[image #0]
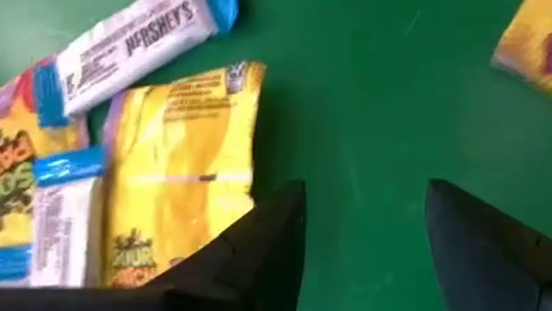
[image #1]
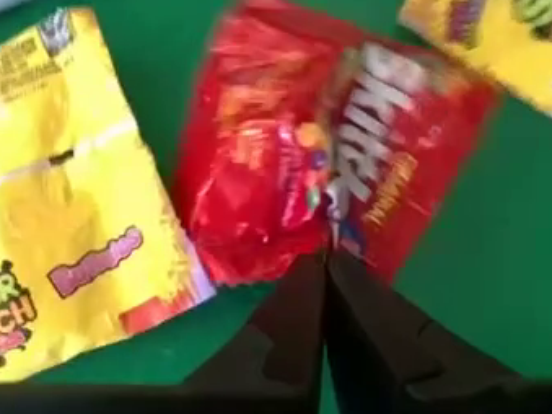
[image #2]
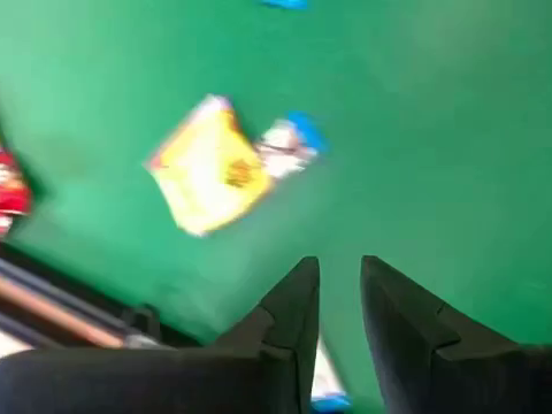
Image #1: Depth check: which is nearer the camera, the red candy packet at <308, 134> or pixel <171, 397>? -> pixel <171, 397>
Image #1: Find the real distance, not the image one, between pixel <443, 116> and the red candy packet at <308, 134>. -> approximately 1.4 inches
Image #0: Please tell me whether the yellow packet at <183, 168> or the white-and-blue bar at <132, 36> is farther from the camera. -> the white-and-blue bar
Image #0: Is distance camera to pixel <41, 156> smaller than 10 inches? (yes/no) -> yes
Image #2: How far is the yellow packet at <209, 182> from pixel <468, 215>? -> approximately 7.0 inches
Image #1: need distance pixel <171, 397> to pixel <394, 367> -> approximately 1.4 inches
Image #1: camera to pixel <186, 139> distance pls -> approximately 4.9 inches
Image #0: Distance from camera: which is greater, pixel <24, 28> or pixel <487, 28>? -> pixel <24, 28>
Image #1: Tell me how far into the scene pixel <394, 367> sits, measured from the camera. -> approximately 2.5 inches
